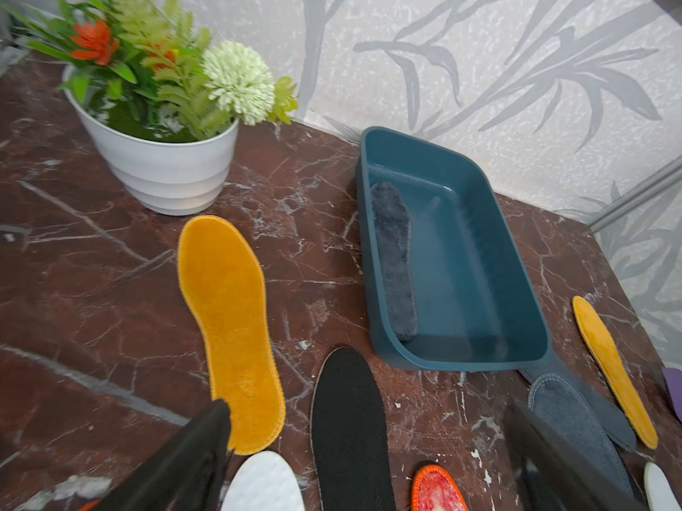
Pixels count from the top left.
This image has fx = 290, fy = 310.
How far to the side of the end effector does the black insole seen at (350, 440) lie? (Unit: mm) left: 19mm
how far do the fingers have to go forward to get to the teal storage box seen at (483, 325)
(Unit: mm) 273mm
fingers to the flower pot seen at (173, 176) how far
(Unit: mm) 274mm
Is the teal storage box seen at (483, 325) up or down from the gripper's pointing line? down
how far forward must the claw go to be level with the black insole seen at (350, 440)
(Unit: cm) 11.0cm
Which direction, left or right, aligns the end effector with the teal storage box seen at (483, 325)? right
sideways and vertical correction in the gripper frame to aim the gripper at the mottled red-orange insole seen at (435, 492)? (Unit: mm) right: 66mm / down: 241mm
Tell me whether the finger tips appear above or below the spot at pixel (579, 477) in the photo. above
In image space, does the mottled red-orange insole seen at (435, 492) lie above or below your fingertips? below
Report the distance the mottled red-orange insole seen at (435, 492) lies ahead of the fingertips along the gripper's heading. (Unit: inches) 3.6in
